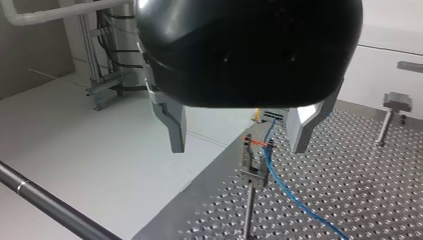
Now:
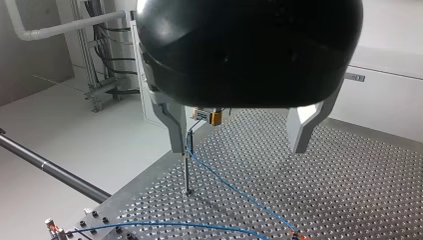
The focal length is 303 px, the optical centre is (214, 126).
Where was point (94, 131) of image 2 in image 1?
[96, 132]
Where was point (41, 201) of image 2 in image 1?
[32, 215]
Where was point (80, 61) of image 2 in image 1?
[81, 54]
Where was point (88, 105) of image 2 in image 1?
[90, 103]
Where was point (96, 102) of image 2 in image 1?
[98, 99]
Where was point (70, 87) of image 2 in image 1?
[70, 83]
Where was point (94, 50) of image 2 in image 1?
[97, 40]
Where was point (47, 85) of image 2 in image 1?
[45, 80]
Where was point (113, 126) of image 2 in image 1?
[117, 126]
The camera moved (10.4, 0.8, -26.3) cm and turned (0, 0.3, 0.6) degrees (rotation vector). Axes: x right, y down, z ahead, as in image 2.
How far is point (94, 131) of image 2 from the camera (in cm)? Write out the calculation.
Same point in image 1: (96, 132)
Lens distortion: small
Corrected for the turn = (96, 132) rotated by (0, -0.3, -0.6) degrees = (94, 133)
Disparity in y = 133 - 131 = 2 px, too small to triangulate
Depth by eye ≈ 213.7 cm
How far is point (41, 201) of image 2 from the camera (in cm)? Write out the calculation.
Same point in image 1: (32, 215)
Lens distortion: small
Corrected for the turn = (32, 215) rotated by (0, -0.3, -0.6) degrees = (31, 217)
Disparity in y = 217 - 201 = 16 px
Pixels from centre = 217 - 126 = 91 px
Depth = (focal length * move down - pixels from centre * move ahead) / disparity = (303 * 0.8 - 91 * (-26.3)) / 16 = (242.4 - (-2393.3)) / 16 = 2635.7 / 16 = 164.7 cm
